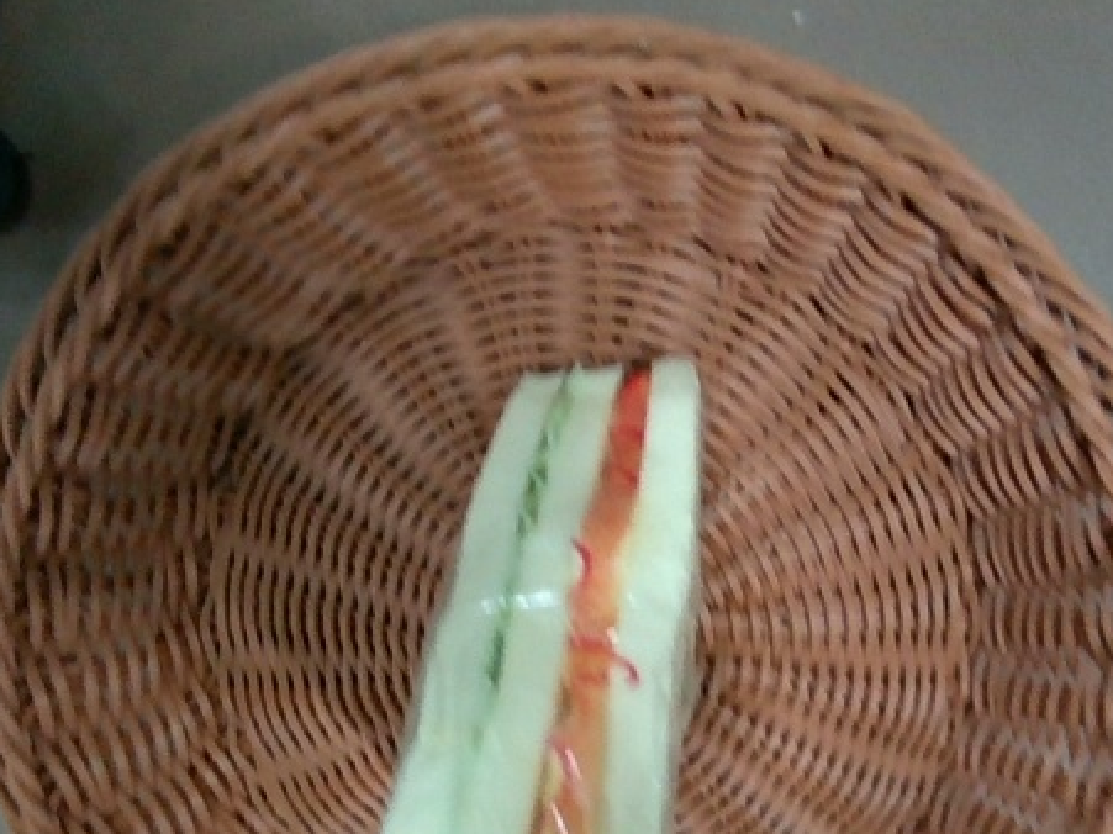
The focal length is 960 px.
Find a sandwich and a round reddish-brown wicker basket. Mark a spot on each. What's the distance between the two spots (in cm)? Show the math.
Sandwich: at (546, 724), depth ~ 17.9 cm
Round reddish-brown wicker basket: at (924, 376), depth ~ 24.2 cm
Difference in the image plane ~ 11.7 cm
Depth difference = 24.2 - 17.9 = 6.3 cm
Distance = sqrt(difference in the image plane**2 + depth difference**2) = sqrt(11.7**2 + 6.3**2) = 13.3 cm
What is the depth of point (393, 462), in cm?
26.3
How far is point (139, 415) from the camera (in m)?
0.24
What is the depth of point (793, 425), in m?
0.25
